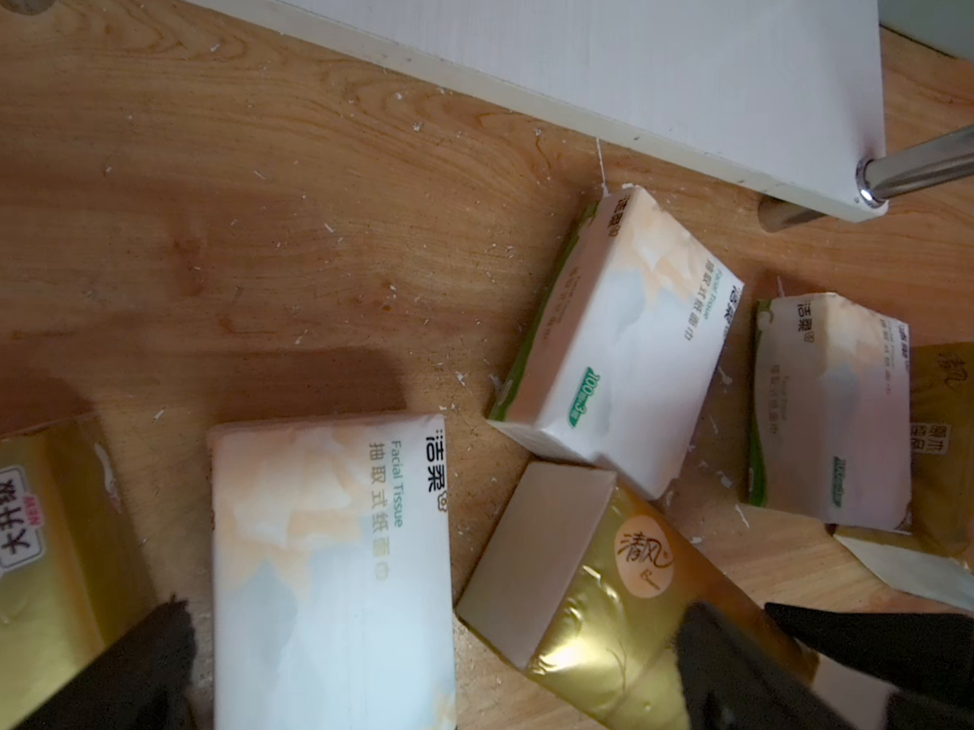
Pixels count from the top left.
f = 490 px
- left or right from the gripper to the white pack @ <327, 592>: Left
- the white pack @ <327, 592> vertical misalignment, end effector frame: Down by 62 millimeters
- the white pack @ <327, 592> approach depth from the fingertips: 56 millimeters
